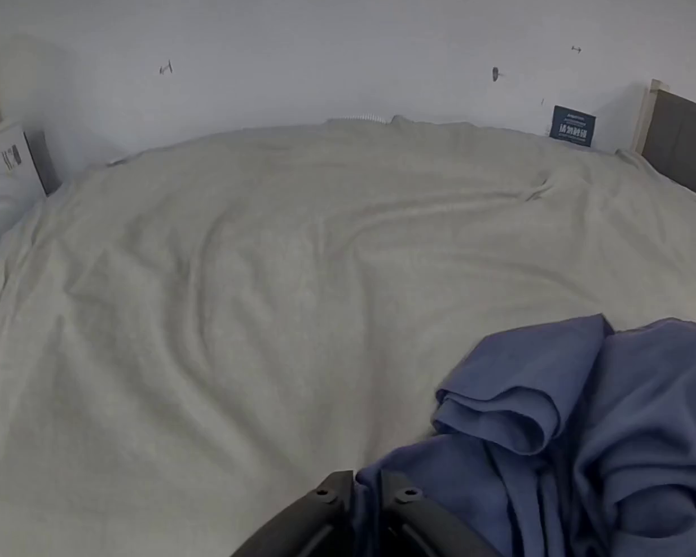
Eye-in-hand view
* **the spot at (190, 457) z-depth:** 14.7 centimeters
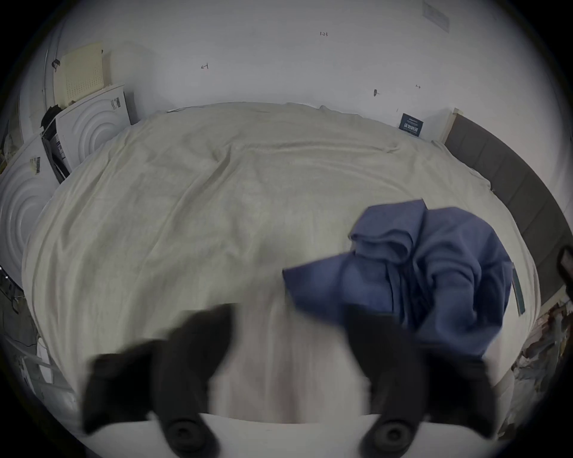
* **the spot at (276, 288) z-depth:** 14.5 centimeters
